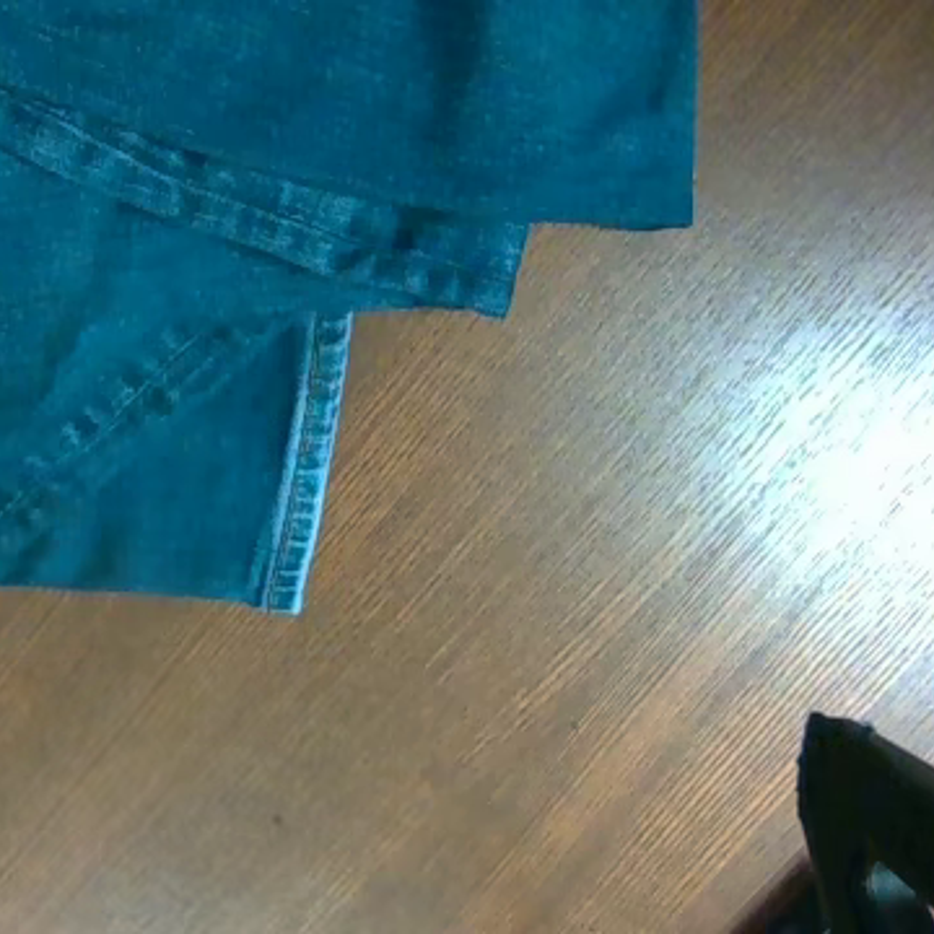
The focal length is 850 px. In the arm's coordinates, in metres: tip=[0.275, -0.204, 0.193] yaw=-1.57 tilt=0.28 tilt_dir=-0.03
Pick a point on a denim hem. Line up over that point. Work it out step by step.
Denim hem: pixel (302, 504)
Where the gripper would land: (340, 478)
Error right in the image ≈ -0.013 m
Error up in the image ≈ -0.008 m
Image right, in the arm's axes = (cos(yaw), sin(yaw)) = (cos(-1.57), sin(-1.57)) = (0.001, -1.000)
Image up, in the arm's axes = (-sin(yaw), cos(yaw)) = (1.000, 0.001)
Move = error right × image right + error up × image up = -0.013 × (0.001, -1.000) + (-0.008) × (1.000, 0.001) = (-0.008, 0.013) m
Target = tip + move = (0.275, -0.204) + (-0.008, 0.013) = (0.267, -0.191) m
Distance to move = √((-0.008)² + 0.013²) = 0.015 m
Lined up before moving (within 0.02 m)? 0.015 < 0.02, so yes
